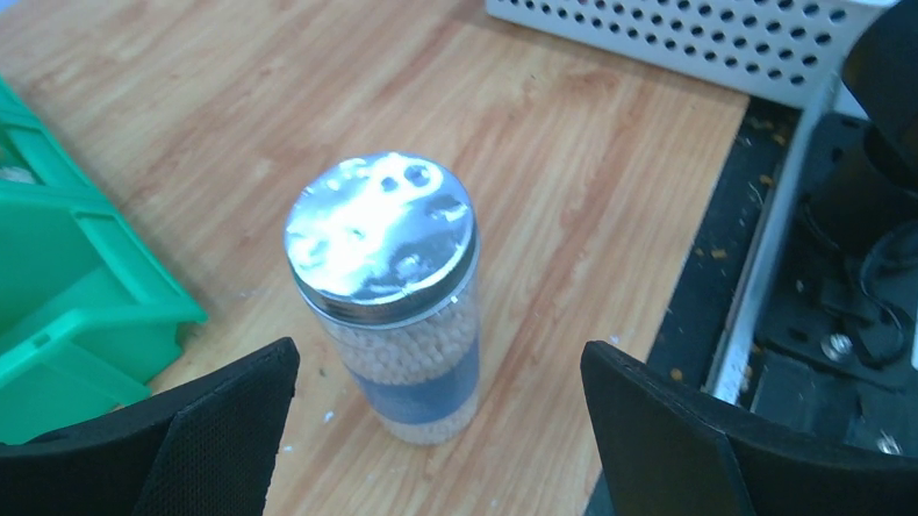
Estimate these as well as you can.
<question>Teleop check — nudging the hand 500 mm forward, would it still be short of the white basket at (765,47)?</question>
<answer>nope</answer>
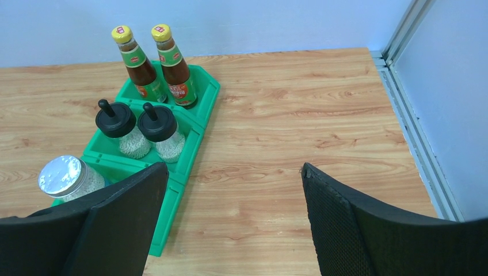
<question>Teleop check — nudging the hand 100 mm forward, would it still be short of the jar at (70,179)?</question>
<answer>nope</answer>
